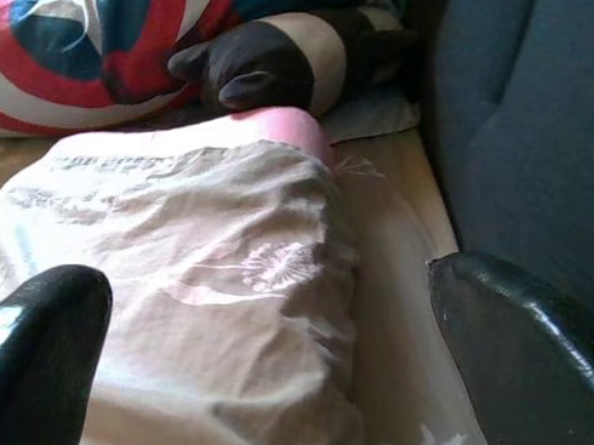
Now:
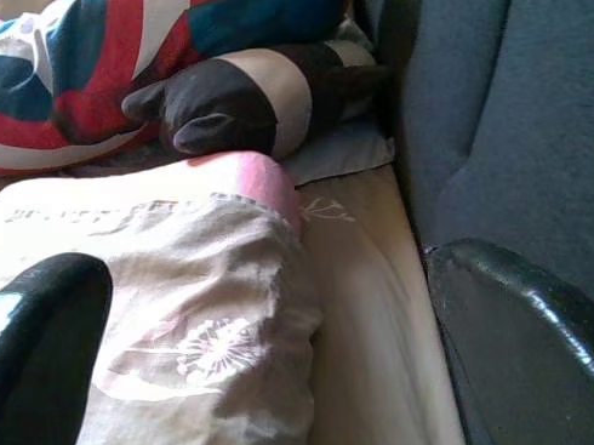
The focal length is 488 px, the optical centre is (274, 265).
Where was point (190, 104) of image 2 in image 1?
[234, 63]
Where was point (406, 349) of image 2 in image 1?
hidden
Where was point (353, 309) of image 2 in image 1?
[385, 253]
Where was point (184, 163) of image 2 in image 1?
[229, 117]
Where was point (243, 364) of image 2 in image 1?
[301, 277]
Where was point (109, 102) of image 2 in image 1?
[155, 62]
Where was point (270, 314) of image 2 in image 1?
[321, 241]
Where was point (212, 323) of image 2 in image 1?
[270, 245]
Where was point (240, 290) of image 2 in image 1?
[293, 219]
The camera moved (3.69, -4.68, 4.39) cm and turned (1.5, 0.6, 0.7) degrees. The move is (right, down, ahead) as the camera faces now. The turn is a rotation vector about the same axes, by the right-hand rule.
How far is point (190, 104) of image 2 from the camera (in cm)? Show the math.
Match in image 1: (234, 63)
Lens distortion: small
With the camera's turn undone = (234, 63) rotated by (-1.5, -0.6, -0.7) degrees = (227, 78)
Parallax in x = 227 - 190 = 37 px
Pixels from centre = 227 - 274 = -47 px
Depth = (focal length * move right - pixels from centre * move ahead) / parallax = (488 * 3.69 - (-47) * 4.39) / 37 = (1800.72 - (-206.33)) / 37 = 2007.05 / 37 = 54.2 cm
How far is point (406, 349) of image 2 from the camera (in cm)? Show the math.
Match in image 1: hidden, so can't triangulate
Depth: about 47.7 cm
